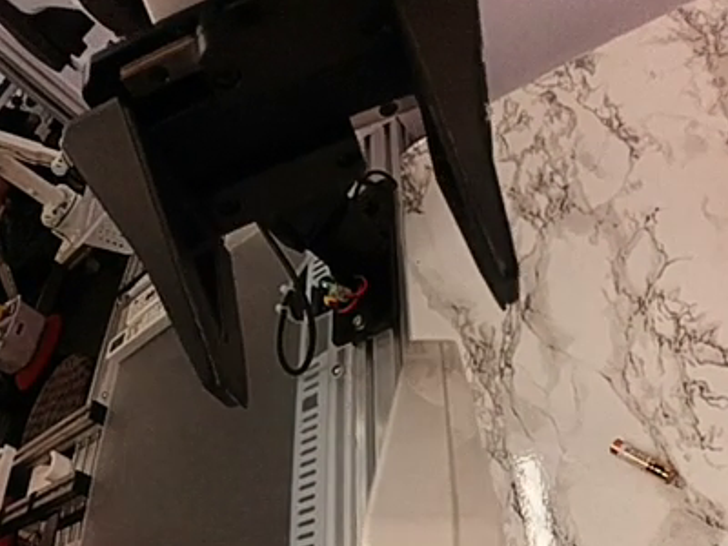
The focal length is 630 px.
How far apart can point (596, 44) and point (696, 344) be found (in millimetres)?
409

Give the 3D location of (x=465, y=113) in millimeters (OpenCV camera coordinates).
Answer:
(22, -36, 136)

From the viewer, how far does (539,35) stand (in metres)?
0.635

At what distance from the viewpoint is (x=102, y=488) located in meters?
0.712

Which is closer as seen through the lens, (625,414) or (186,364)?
(625,414)

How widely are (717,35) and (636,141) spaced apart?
0.151 meters

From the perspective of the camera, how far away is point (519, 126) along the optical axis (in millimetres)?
598

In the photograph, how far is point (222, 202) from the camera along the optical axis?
18.7 centimetres

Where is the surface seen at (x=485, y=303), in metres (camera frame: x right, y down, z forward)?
(0.096, 0.023, 0.492)

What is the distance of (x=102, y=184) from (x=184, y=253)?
2.6 cm

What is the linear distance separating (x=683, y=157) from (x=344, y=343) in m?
0.331

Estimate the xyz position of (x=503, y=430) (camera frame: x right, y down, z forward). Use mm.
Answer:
(95, 107, 413)

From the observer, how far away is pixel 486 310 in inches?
19.17

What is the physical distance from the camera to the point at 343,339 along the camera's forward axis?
0.559 metres

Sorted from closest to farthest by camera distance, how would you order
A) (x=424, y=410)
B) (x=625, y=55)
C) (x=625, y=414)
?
(x=424, y=410) < (x=625, y=414) < (x=625, y=55)

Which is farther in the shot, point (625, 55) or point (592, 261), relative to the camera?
point (625, 55)

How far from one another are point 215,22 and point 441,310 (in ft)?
1.286

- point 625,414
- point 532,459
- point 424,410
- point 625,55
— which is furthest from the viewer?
point 625,55

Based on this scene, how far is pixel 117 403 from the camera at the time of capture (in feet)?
2.653

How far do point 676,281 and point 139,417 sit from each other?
2.078ft

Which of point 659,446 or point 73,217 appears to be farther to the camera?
point 73,217

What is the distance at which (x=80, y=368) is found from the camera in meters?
1.313

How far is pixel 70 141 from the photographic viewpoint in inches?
5.59
